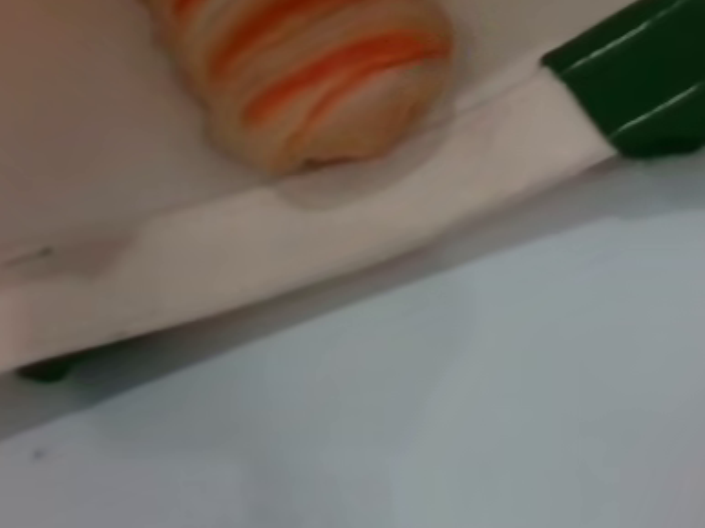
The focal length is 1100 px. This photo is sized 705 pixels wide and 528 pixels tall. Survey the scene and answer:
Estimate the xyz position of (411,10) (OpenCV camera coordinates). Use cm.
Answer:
(1.3, -5.4, 24.3)

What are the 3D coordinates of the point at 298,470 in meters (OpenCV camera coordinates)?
(-0.011, 0.044, 0.232)

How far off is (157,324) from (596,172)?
4.37 inches

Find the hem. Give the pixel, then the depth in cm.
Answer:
(238, 245), 25.0 cm

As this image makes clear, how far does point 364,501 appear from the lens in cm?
22.8

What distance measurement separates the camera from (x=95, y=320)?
0.24m

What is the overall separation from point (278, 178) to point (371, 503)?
7.7cm

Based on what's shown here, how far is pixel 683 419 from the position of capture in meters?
0.24

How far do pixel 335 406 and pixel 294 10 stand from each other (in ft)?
0.28

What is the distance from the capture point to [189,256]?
0.25 m

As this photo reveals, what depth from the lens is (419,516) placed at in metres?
0.23

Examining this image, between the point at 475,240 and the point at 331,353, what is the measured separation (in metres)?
0.04

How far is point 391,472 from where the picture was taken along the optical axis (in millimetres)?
231

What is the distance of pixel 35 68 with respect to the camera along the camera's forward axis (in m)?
0.28

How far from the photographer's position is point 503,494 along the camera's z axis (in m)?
0.23
